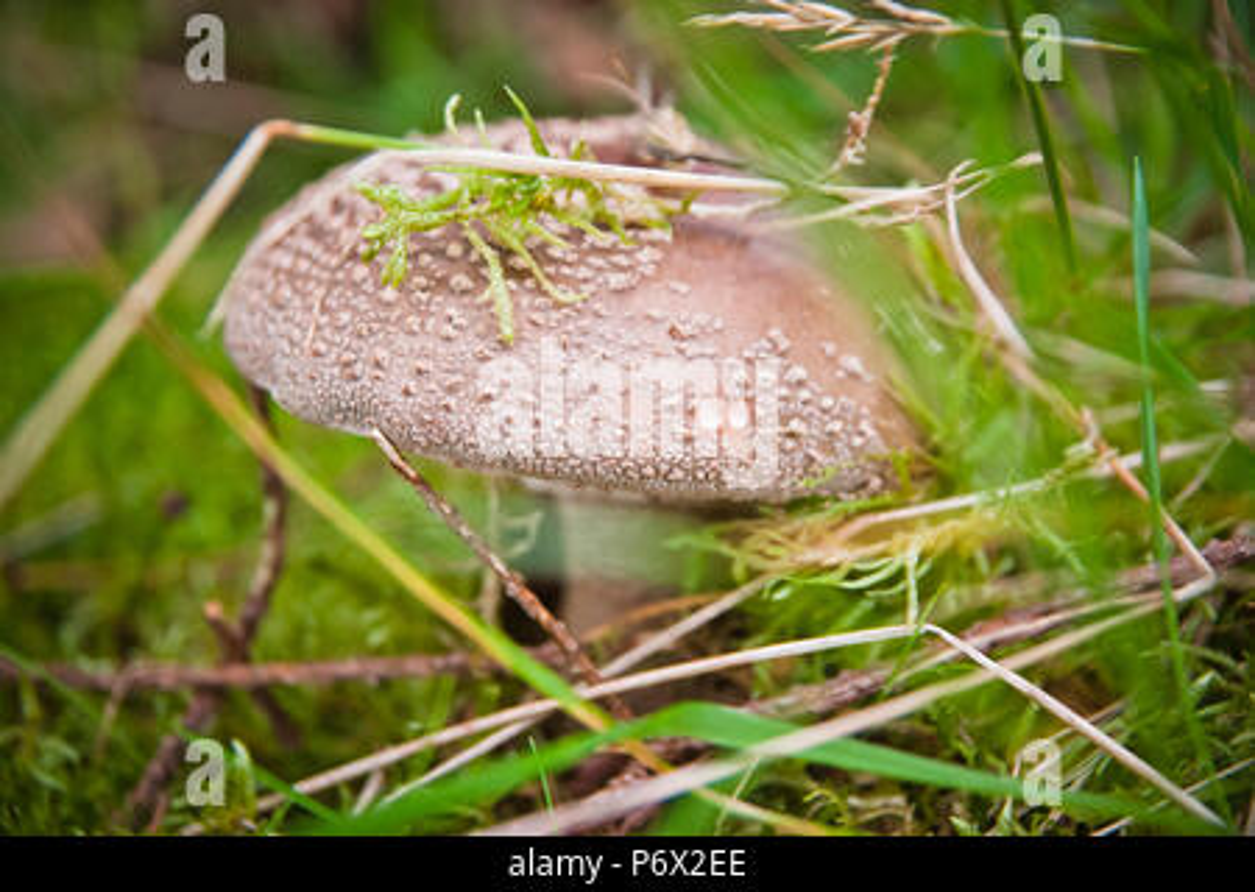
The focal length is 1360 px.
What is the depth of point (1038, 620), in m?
0.168
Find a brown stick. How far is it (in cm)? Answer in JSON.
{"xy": [232, 650], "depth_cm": 20.2}
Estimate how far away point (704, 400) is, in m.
0.156
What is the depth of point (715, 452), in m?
0.155
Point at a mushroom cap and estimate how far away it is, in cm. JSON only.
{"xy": [587, 372], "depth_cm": 15.5}
